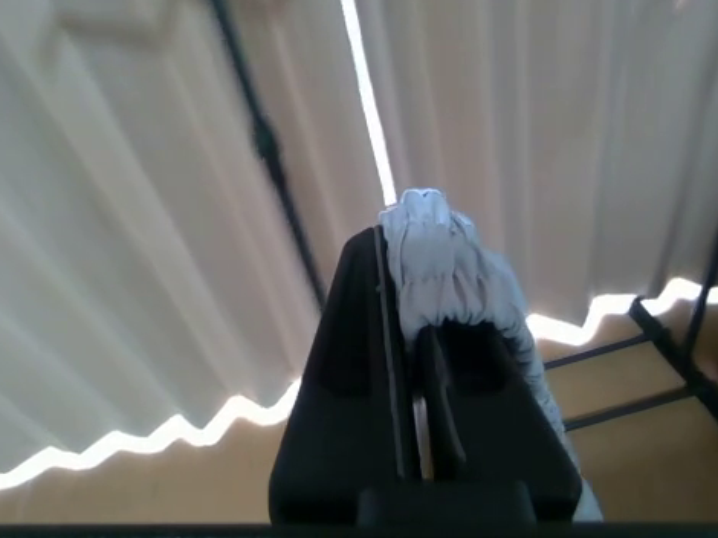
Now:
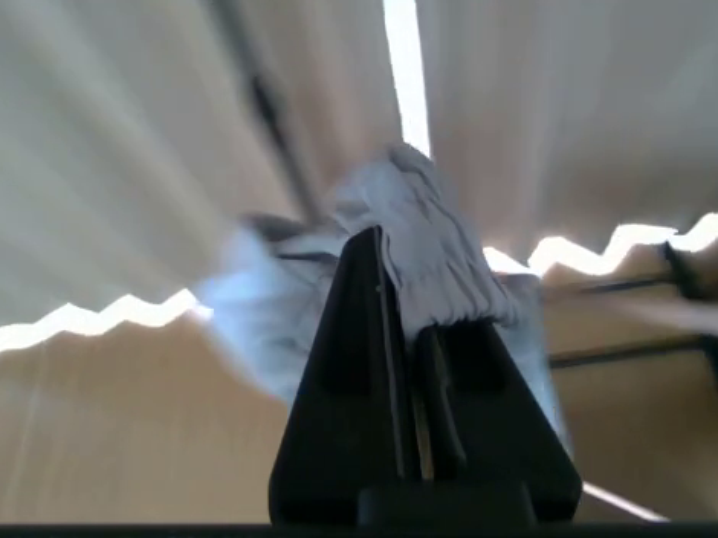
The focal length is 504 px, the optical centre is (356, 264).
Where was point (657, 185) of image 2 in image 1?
[610, 247]
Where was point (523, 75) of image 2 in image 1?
[474, 150]
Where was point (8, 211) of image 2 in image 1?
[22, 315]
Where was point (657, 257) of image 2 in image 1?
[629, 324]
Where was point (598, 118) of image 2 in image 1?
[543, 185]
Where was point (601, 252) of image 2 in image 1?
[581, 325]
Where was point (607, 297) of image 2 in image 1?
[594, 363]
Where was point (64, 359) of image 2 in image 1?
[48, 498]
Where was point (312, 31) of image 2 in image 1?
[302, 127]
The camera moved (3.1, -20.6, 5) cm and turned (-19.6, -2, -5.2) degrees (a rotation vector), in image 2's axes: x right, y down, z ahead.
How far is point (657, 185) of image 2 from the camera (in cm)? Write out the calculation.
Same point in image 1: (610, 247)
Lens distortion: small
Corrected for the turn = (610, 247) rotated by (19.6, 2, 5.2) degrees = (659, 90)
Parallax in y = 90 - 185 = -95 px
Pixels from centre = 90 - 264 = -174 px
Depth = (focal length × move down - pixels from centre × move ahead) / parallax = (504 × (-20.6) - (-174) × 5) / (-95) = (-10382.4 - (-870)) / (-95) = -9512.4 / (-95) = 100.1 cm
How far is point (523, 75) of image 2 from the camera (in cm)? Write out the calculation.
Same point in image 1: (474, 150)
Lens distortion: small
Corrected for the turn = (474, 150) rotated by (19.6, 2, 5.2) degrees = (532, -42)
Parallax in y = -42 - 75 = -117 px
Pixels from centre = -42 - 264 = -306 px
Depth = (focal length × move down - pixels from centre × move ahead) / parallax = (504 × (-20.6) - (-306) × 5) / (-117) = (-10382.4 - (-1530)) / (-117) = -8852.4 / (-117) = 75.7 cm
